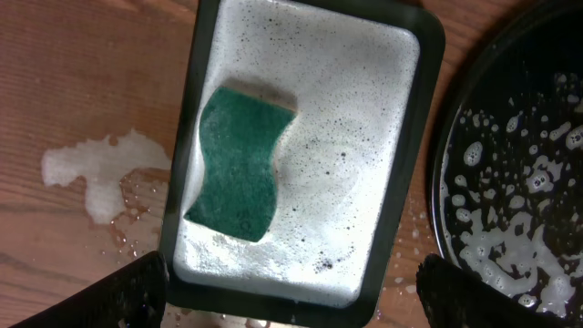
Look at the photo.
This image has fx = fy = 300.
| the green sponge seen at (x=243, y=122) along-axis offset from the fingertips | 0.152 m |
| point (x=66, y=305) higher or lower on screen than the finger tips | lower |
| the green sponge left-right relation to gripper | left |
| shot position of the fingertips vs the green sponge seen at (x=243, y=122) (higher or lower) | lower |
